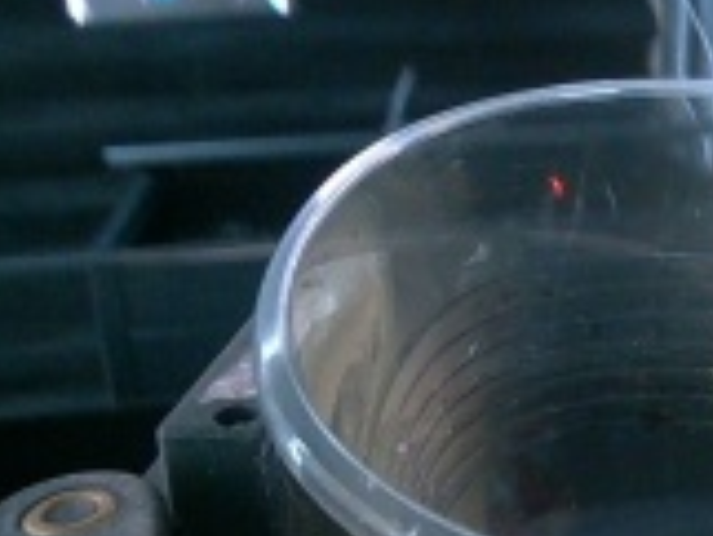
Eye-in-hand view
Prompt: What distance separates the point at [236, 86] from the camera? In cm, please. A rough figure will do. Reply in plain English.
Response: 214 cm from the camera.

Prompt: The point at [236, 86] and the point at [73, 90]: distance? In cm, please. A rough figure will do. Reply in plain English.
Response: About 32 cm apart.

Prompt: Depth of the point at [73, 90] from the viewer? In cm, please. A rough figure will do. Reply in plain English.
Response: That's 214 cm.

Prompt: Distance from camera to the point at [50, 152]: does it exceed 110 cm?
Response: yes

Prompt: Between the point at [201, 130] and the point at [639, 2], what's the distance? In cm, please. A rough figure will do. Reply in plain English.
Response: Approximately 100 cm.

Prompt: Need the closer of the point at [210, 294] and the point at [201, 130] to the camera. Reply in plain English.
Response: I'd say the point at [210, 294].

